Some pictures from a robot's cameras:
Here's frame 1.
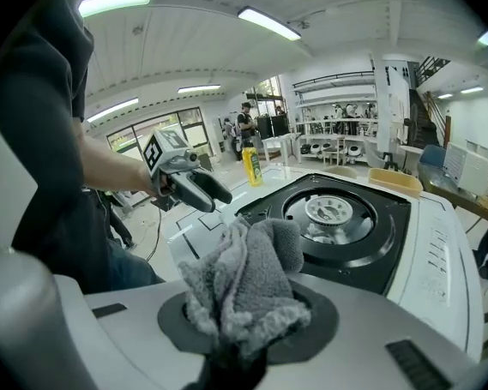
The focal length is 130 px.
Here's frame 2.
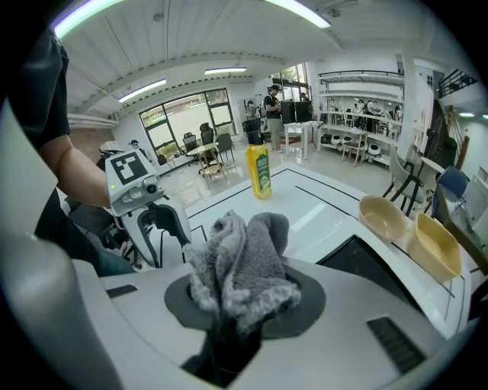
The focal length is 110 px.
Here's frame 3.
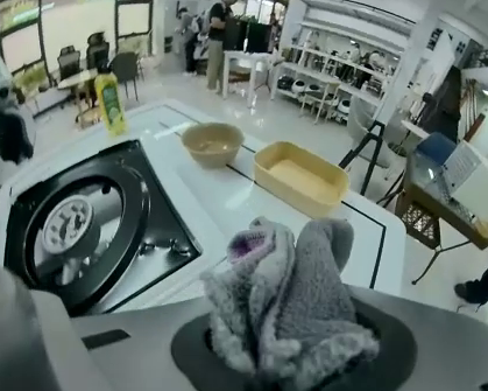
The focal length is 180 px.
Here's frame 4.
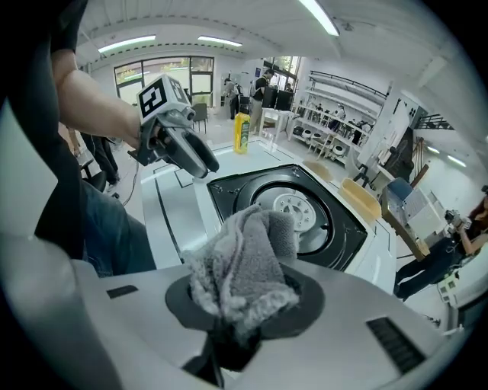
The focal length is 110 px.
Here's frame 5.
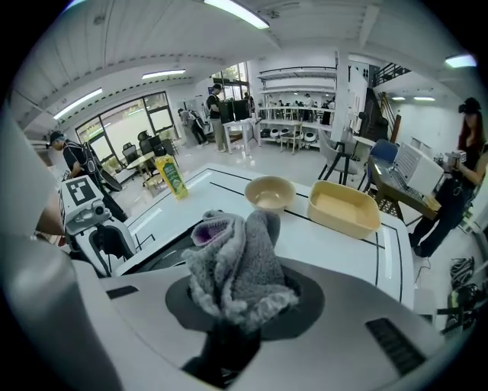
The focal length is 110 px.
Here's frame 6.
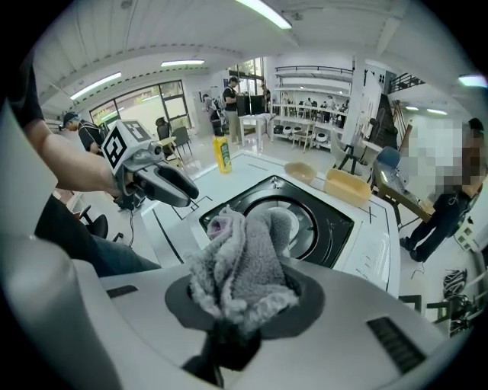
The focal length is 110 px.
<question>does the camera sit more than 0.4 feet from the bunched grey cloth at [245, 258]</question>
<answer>No.</answer>
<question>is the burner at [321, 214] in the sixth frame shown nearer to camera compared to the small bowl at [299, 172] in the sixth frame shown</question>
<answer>Yes.</answer>
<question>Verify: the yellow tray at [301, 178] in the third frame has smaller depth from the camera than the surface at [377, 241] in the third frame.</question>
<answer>No.</answer>
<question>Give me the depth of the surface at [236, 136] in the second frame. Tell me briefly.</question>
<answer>Roughly 15.4 feet from the viewpoint.</answer>
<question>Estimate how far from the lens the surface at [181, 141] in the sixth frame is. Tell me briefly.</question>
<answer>Estimated at 8.2 feet.</answer>
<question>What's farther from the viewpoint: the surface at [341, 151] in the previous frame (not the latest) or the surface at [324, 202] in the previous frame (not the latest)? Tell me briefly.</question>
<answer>The farther one is the surface at [341, 151] in the previous frame (not the latest).</answer>
